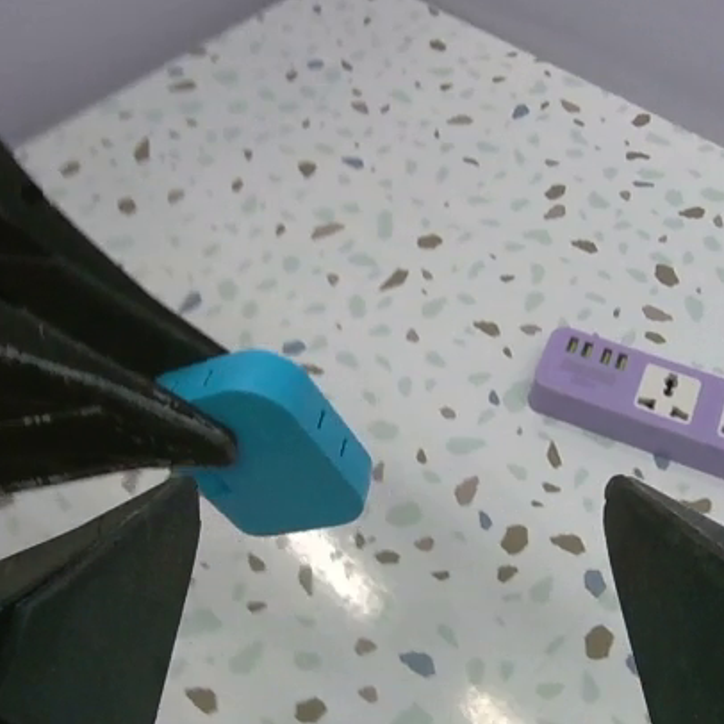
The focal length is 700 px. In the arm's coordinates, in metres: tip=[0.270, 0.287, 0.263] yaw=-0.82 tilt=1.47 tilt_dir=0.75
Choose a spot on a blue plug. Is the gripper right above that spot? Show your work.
Blue plug: pixel (298, 475)
Going straight down, the gripper lands at: (421, 719)
Gap right in the picture ≈ -0.032 m
Gap up in the picture ≈ 0.030 m
Picture right, in the arm's axes = (cos(yaw), sin(yaw)) = (cos(-0.82), sin(-0.82)) = (0.682, -0.731)
Picture up, in the arm's axes = (-sin(yaw), cos(yaw)) = (0.731, 0.682)
Move = gap right × picture right + gap up × picture up = -0.032 × (0.682, -0.731) + 0.030 × (0.731, 0.682) = (0.000, 0.044) m
Target = tip + move = (0.270, 0.287) + (0.000, 0.044) = (0.270, 0.331) m
Length of the move = √(0.000² + 0.044²) = 0.044 m
Lined up (within 0.02 m)? 0.044 ≥ 0.02, so no
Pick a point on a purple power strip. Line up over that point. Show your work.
Purple power strip: pixel (723, 427)
Going straight down, the gripper lands at: (421, 719)
Gap right in the picture ≈ 0.176 m
Gap up in the picture ≈ 0.149 m
Picture right, in the arm's axes = (cos(yaw), sin(yaw)) = (cos(-0.82), sin(-0.82)) = (0.682, -0.731)
Picture up, in the arm's axes = (-sin(yaw), cos(yaw)) = (0.731, 0.682)
Move = gap right × picture right + gap up × picture up = 0.176 × (0.682, -0.731) + 0.149 × (0.731, 0.682) = (0.229, -0.027) m
Target = tip + move = (0.270, 0.287) + (0.229, -0.027) = (0.499, 0.260) m
Length of the move = √(0.229² + (-0.027)²) = 0.231 m
Lined up before moving (within 0.02 m)? 0.231 ≥ 0.02, so no
